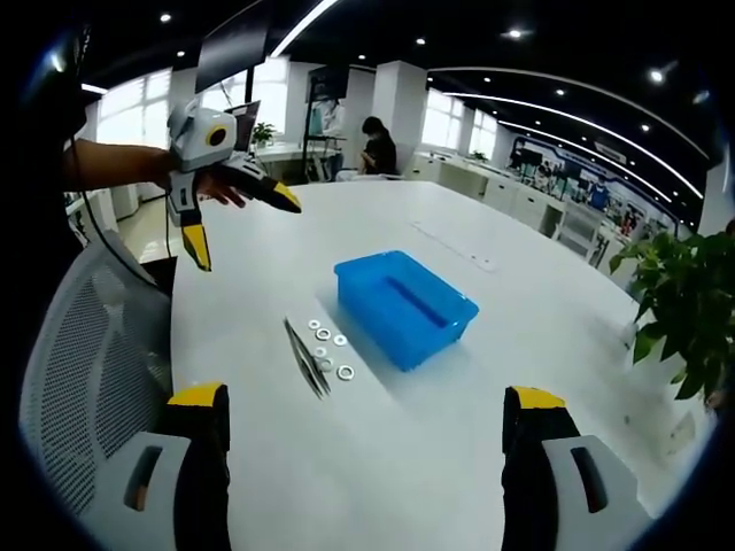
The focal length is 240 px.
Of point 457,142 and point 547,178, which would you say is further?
point 457,142

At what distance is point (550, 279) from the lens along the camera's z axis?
50.3 centimetres

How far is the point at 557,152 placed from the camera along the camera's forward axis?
392.3 centimetres

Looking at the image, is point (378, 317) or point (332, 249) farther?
point (332, 249)

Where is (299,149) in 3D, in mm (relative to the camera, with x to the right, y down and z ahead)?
(-737, -1363, 2192)

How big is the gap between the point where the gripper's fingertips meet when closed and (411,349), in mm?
115

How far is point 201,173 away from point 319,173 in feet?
7.697

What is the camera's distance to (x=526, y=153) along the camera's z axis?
11.201 feet

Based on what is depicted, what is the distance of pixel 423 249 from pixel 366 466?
17.42 inches

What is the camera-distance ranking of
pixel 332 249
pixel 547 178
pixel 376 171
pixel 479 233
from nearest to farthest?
pixel 332 249 → pixel 479 233 → pixel 376 171 → pixel 547 178

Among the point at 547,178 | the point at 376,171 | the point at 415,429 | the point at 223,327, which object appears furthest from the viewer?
the point at 547,178

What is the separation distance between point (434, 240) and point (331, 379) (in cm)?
44.1

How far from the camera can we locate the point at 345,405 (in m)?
0.220

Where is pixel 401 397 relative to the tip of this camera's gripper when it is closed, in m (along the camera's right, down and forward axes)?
(0.029, 0.061, 0.109)

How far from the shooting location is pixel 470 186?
2867 millimetres

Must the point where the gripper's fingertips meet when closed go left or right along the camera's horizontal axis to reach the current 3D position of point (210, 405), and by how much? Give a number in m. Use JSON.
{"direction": "left", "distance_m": 0.069}

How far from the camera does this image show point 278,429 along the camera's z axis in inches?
7.29

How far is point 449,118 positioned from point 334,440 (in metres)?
6.010

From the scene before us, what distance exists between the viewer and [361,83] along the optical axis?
11.463 ft

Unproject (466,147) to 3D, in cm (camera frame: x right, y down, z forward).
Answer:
(234.1, -323.3, 492.3)

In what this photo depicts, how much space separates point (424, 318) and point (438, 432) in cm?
16.8

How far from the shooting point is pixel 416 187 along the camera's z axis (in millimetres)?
1083

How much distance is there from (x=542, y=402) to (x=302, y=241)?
491 millimetres

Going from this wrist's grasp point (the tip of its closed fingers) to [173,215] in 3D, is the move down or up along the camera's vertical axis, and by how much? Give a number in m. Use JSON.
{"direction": "up", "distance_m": 0.129}

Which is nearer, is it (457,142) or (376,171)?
(376,171)

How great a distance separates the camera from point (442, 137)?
4628 millimetres

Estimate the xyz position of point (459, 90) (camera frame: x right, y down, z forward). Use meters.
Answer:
(1.966, -4.180, 3.835)
